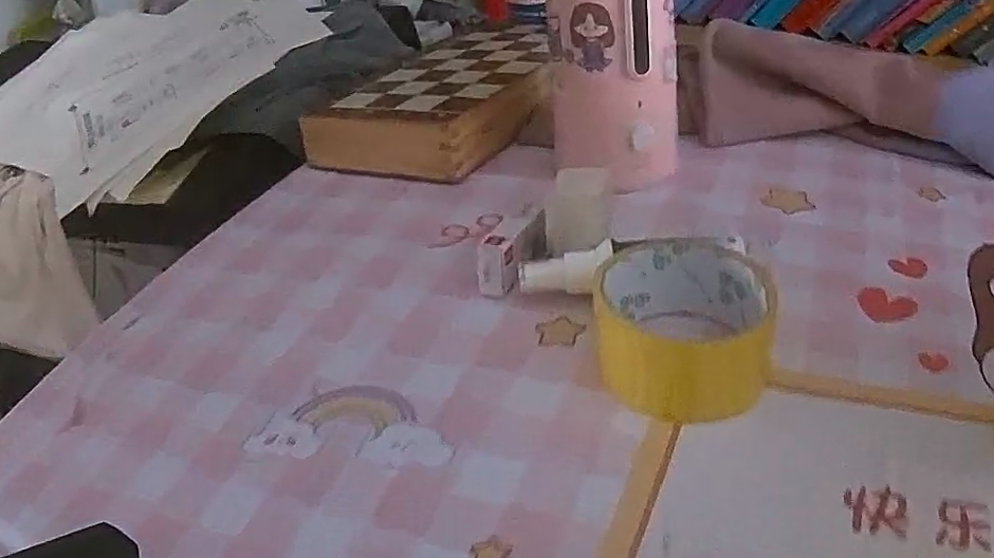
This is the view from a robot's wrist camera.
Query: Any idea how wide the tape roll is?
Result: ~3.1 inches.
Query: How far is the tape roll at (x=689, y=369) to the checkered wooden case at (x=454, y=106)?
Result: ~12.6 inches.
Query: Which one is farther, camera-wise: the checkered wooden case or the tape roll?
Result: The checkered wooden case.
